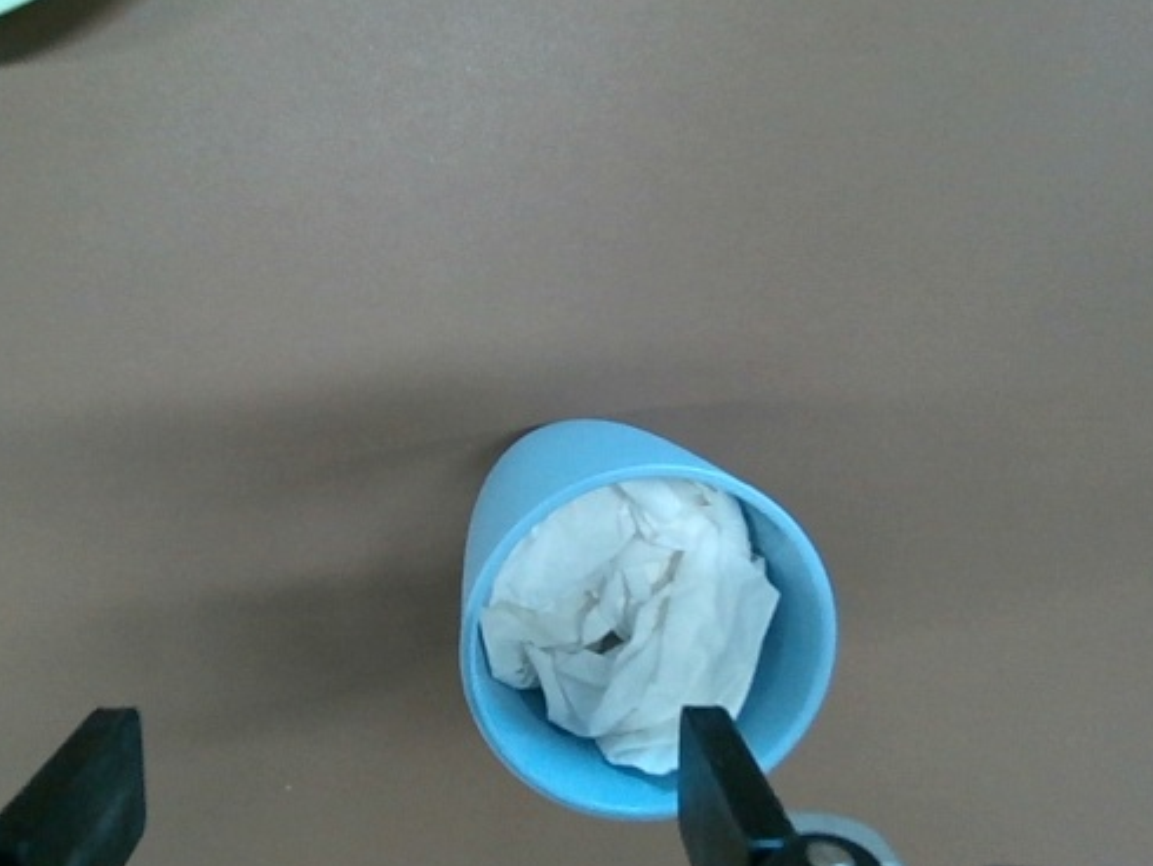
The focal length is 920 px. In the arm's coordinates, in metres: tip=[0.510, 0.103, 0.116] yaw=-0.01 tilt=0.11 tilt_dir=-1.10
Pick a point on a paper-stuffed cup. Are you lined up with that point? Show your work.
Paper-stuffed cup: at (784, 711)
Where the gripper would land: (417, 507)
Gap right in the picture ≈ 0.080 m
Gap up in the picture ≈ -0.017 m
Picture right, in the arm's axes = (cos(yaw), sin(yaw)) = (cos(-0.01), sin(-0.01)) = (1.000, -0.010)
Picture up, in the arm's axes = (-sin(yaw), cos(yaw)) = (0.010, 1.000)
Move = gap right × picture right + gap up × picture up = 0.080 × (1.000, -0.010) + (-0.017) × (0.010, 1.000) = (0.080, -0.018) m
Goal = tip + move = (0.510, 0.103) + (0.080, -0.018) = (0.590, 0.085) m
Length of the move = √(0.080² + (-0.018)²) = 0.082 m
Lined up (within 0.02 m)? 0.082 ≥ 0.02, so no
